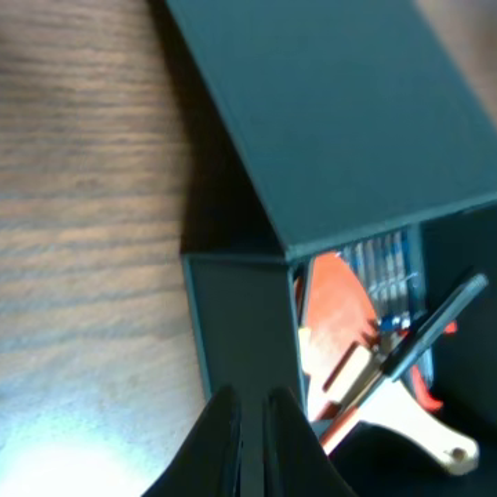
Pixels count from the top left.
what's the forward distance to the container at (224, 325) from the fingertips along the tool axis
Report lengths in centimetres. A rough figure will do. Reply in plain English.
10 cm ahead.
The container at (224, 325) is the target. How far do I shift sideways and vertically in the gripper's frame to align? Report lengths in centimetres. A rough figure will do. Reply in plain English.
Go 1 cm left and 5 cm down.
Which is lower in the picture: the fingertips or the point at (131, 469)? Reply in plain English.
In the picture, the point at (131, 469) appears lower than the fingertips.
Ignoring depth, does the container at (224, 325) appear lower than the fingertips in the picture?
No.
